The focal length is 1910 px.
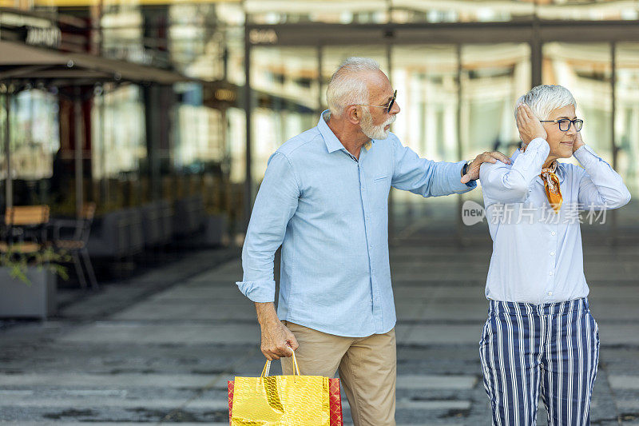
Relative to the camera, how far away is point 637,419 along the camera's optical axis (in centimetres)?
1032

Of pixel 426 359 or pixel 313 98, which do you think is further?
pixel 313 98

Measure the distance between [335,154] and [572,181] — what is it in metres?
0.82

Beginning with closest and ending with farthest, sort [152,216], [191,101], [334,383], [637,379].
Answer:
[334,383] < [637,379] < [152,216] < [191,101]

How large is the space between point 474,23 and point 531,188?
50.6ft

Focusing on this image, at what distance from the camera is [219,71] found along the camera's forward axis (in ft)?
101

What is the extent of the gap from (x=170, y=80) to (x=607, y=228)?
900cm

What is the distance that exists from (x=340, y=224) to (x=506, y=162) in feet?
2.00

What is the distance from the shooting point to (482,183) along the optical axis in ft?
20.8

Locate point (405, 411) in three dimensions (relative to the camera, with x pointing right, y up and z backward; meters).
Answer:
(0.49, -1.13, -10.88)

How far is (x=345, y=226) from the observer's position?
6.51m

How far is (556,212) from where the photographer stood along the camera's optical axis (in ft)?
20.6

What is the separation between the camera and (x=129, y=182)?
30812mm

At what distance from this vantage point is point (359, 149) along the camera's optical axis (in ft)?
21.9

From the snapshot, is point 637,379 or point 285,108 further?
point 285,108

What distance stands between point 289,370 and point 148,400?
4946mm

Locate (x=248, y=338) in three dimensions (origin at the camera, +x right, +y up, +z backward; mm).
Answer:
(-572, -1015, -15477)

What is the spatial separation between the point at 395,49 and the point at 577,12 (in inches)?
147

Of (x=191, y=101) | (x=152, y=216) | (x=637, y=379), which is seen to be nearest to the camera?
(x=637, y=379)

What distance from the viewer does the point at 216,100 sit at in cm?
3091

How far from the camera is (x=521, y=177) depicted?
5.97 m

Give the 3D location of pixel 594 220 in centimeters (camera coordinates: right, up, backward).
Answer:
(111, -3, -775)

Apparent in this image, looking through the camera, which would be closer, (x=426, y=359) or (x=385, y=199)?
(x=385, y=199)
